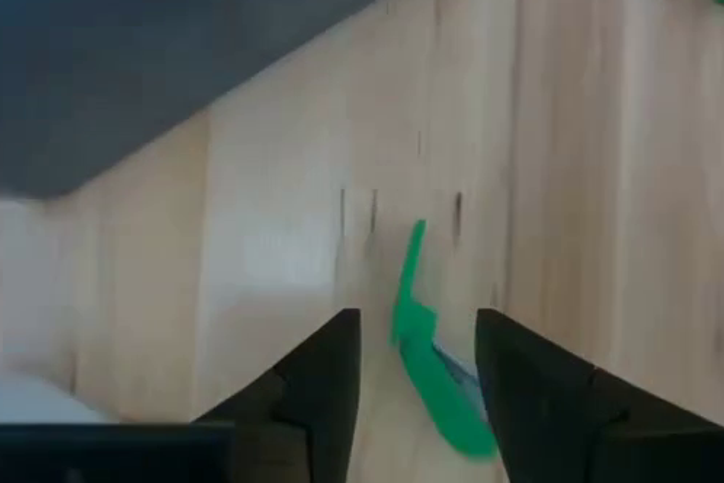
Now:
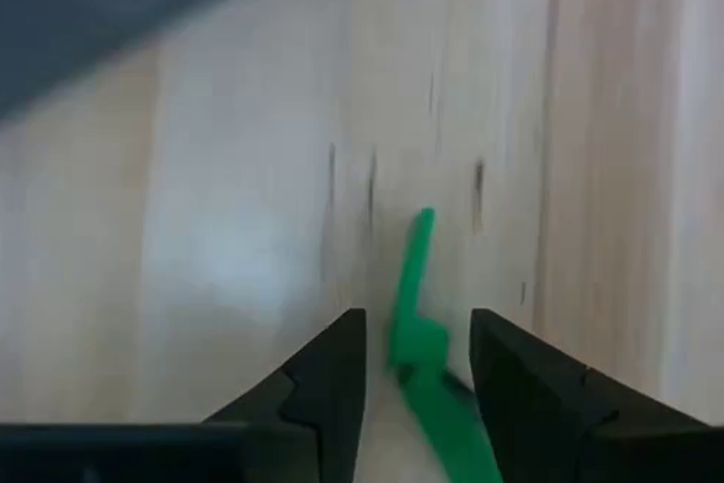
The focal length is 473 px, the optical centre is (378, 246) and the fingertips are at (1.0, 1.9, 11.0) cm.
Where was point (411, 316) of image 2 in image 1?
[408, 298]
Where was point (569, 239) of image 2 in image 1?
[531, 249]
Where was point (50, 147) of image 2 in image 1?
[131, 192]
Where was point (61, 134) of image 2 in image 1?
[139, 182]
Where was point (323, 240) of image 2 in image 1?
[336, 254]
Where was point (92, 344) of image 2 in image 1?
[165, 336]
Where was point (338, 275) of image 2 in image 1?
[348, 279]
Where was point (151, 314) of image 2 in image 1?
[209, 313]
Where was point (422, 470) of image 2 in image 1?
[417, 421]
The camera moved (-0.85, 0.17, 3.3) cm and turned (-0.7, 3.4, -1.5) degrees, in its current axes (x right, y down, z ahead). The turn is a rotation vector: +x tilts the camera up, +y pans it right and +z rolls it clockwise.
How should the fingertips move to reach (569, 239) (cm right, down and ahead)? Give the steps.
Same point in image 1: (531, 249)
Lens distortion: small
Without the rotation = (531, 249) rotated by (0.7, -3.4, 1.5) degrees = (500, 247)
Disparity in x = 500 − 569 = -69 px
Pixels from centre = 500 − 378 = 122 px
Depth = (focal length × move right − pixels from centre × move ahead) / disparity = (473 × (-0.85) − 122 × 3.3) / (-69) = (-402.05 − 402.6) / (-69) = -804.65 / (-69) = 11.7 cm
Right of the camera = (x − centre x) × depth / focal length = (569 − 378) × 11.7 / 473 = 4.7 cm
Down from the camera = (y − centre y) × depth / focal length = (239 − 246) × 11.7 / 473 = -0.2 cm
Offset = (right, down, depth) − fingertips = (4.7, -0.2, 11.7) − (1.0, 1.9, 11.0) = (3.7, -2.1, 0.7) cm
Would closing now pinch that exact spot? maybe
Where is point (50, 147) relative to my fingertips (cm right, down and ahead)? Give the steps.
Same point in image 1: (131, 192)
Lens distortion: small
Without the rotation = (131, 192) rotated by (0.7, -3.4, 1.5) degrees = (95, 177)
Disparity in x = 95 − 50 = 45 px
Pixels from centre = 95 − 378 = -283 px
Depth = (focal length × move right − pixels from centre × move ahead) / disparity = (473 × (-0.85) − (-283) × 3.3) / 45 = (-402.05 − (-933.9)) / 45 = 531.85 / 45 = 11.8 cm
Right of the camera = (x − centre x) × depth / focal length = (50 − 378) × 11.8 / 473 = -8.2 cm
Down from the camera = (y − centre y) × depth / focal length = (147 − 246) × 11.8 / 473 = -2.5 cm
Offset = (right, down, depth) − fingertips = (-8.2, -2.5, 11.8) − (1.0, 1.9, 11.0) = (-9.2, -4.4, 0.8) cm
Would closing now pinch that exact spot? no
